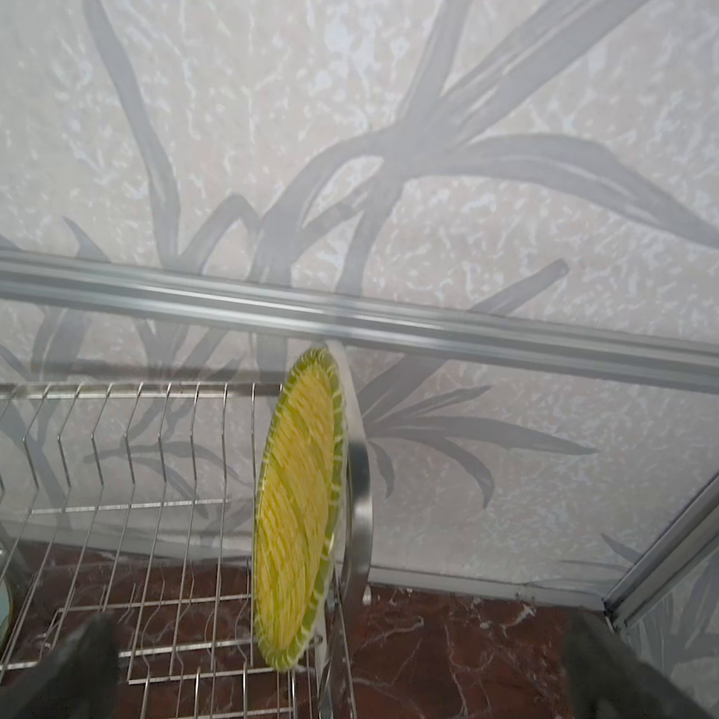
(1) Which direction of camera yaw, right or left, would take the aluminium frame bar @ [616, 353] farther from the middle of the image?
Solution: left
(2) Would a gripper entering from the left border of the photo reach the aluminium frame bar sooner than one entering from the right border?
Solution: no
